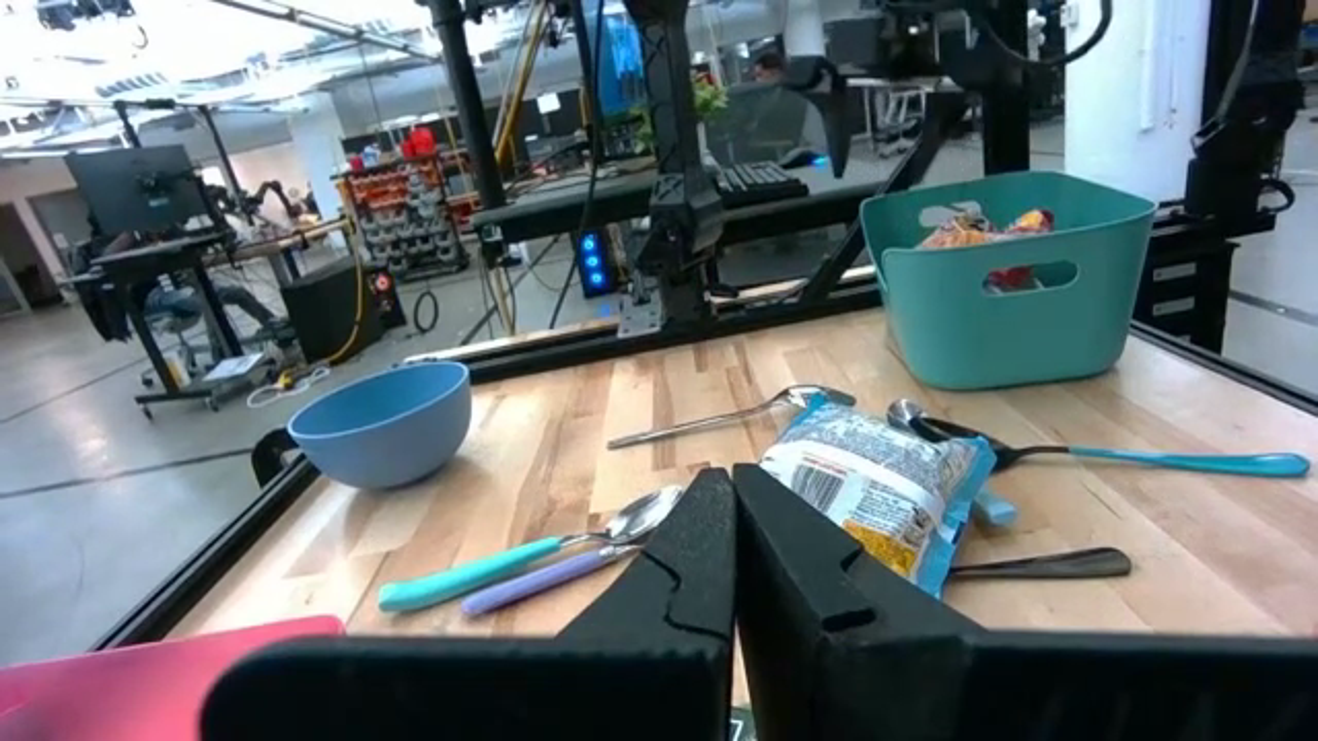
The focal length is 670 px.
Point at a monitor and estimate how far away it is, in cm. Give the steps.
Pixel: (139, 186)
Opposite edges: (131, 148), (141, 230)
Span in pixels = sqrt((141 - 131)^2 + (230 - 148)^2) = 83 px
Real span ≈ 37.5 cm
Distance = focal length * real span / span in pixels = 670 * 37.5 / 83 = 302.7 cm
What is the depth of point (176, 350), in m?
3.506
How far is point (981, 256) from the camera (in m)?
0.459
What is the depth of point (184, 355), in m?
3.427
